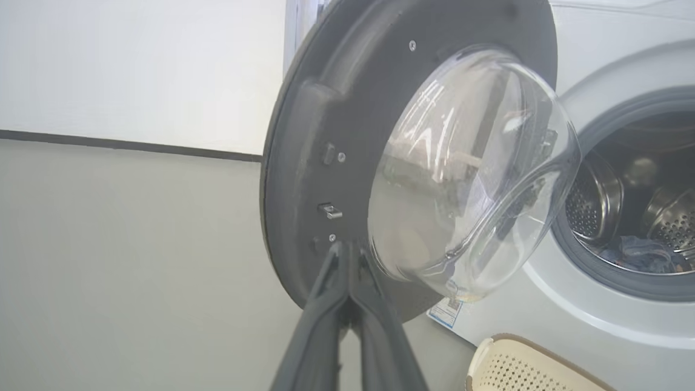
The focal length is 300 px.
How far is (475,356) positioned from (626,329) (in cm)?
27.2

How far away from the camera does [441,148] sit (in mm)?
250

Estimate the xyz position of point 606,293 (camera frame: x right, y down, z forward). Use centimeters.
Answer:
(45.4, 17.1, 48.1)

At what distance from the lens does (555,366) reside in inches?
20.33

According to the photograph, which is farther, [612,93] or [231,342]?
[231,342]

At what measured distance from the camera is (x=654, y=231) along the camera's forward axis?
0.618m

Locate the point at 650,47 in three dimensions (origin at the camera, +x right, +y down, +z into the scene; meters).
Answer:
(0.414, -0.203, 0.363)

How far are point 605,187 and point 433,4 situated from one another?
2.499 feet

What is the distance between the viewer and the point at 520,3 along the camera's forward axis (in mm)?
274

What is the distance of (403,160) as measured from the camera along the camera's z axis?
25.2 centimetres

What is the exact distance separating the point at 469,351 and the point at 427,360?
0.367ft

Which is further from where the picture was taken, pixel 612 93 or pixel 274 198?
pixel 612 93

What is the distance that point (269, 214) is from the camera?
0.716 ft

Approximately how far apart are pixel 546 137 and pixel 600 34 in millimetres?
257

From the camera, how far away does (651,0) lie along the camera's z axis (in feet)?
1.145

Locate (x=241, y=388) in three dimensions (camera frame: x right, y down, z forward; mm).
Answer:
(-191, 348, 525)

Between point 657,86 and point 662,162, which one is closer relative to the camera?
point 657,86

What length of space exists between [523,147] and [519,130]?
0.018 metres

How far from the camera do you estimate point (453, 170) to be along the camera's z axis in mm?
256

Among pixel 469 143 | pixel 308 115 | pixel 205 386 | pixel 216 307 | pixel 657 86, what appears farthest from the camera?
pixel 216 307

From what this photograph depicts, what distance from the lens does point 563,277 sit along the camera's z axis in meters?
0.519

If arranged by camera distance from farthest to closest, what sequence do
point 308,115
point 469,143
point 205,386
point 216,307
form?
point 216,307 > point 205,386 > point 469,143 > point 308,115

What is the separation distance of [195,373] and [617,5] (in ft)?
2.944
